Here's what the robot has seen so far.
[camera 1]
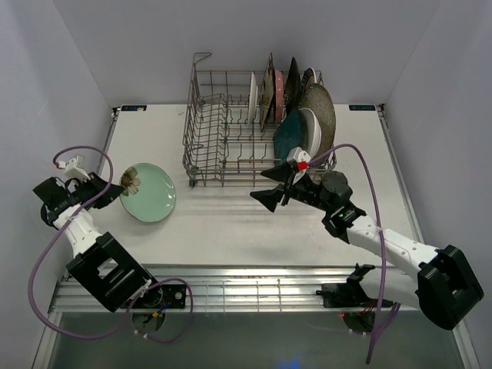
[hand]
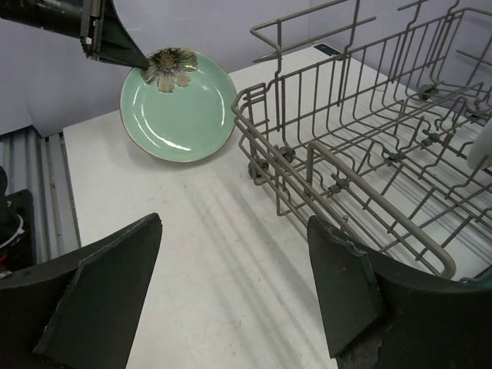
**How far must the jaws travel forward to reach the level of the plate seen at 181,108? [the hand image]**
Depth-wise, along the approach, the plate seen at 181,108 lies in front of the fingers by 37.0 cm.

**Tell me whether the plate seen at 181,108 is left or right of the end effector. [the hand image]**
Compared with the jaws, the plate seen at 181,108 is off to the left.

